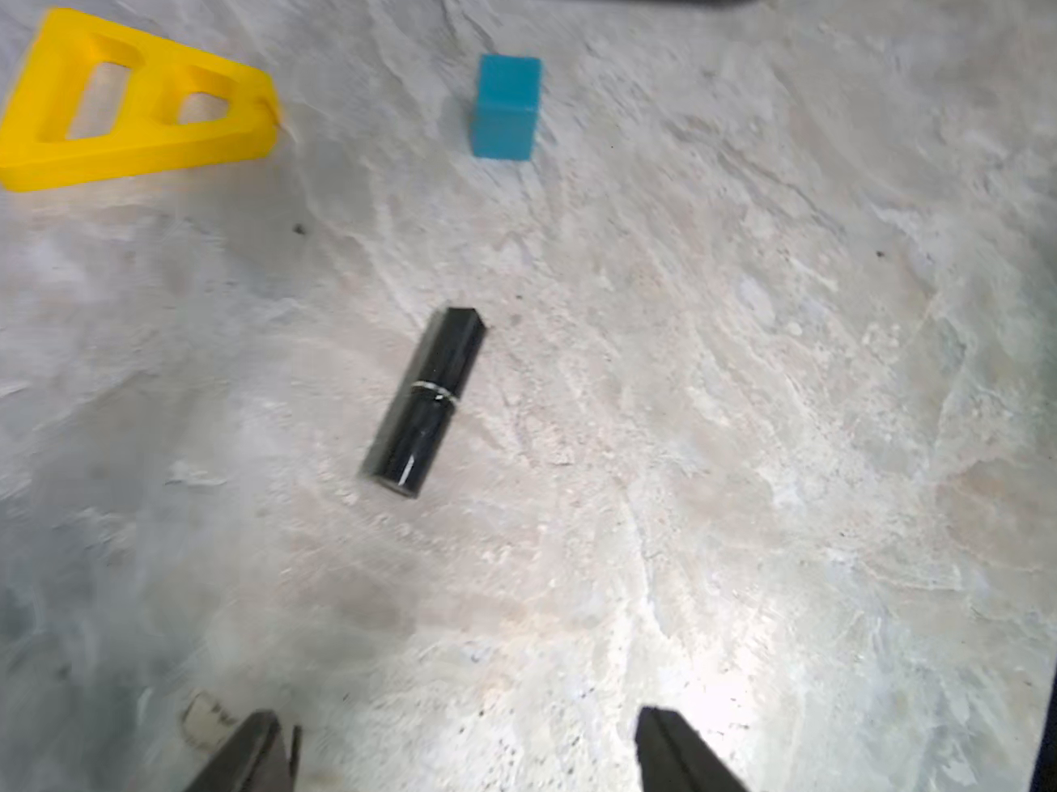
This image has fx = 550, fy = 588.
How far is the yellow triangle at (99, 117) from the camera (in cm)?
26.2
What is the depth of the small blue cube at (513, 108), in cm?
25.2
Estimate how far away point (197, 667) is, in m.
0.202
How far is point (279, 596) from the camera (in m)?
0.210
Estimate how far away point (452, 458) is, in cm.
22.8
